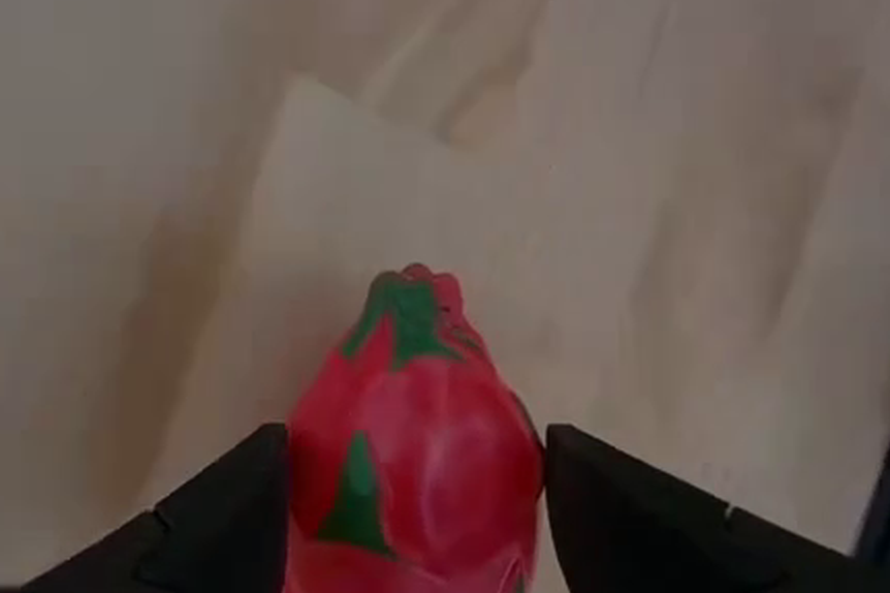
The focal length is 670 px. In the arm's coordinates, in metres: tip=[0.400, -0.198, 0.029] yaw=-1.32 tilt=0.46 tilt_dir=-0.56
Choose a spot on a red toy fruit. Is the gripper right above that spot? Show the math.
Red toy fruit: at (411, 492)
Where the gripper would land: (417, 461)
Offset right in the picture ≈ -0.008 m
Offset up in the picture ≈ -0.001 m
Picture right, in the arm's axes = (cos(yaw), sin(yaw)) = (cos(-1.32), sin(-1.32)) = (0.248, -0.969)
Picture up, in the arm's axes = (-sin(yaw), cos(yaw)) = (0.969, 0.248)
Move = offset right × picture right + offset up × picture up = -0.008 × (0.248, -0.969) + (-0.001) × (0.969, 0.248) = (-0.003, 0.008) m
New position = tip + move = (0.400, -0.198) + (-0.003, 0.008) = (0.397, -0.190) m
Length of the move = √((-0.003)² + 0.008²) = 0.009 m
Lined up (within 0.02 m)? 0.009 < 0.02, so yes
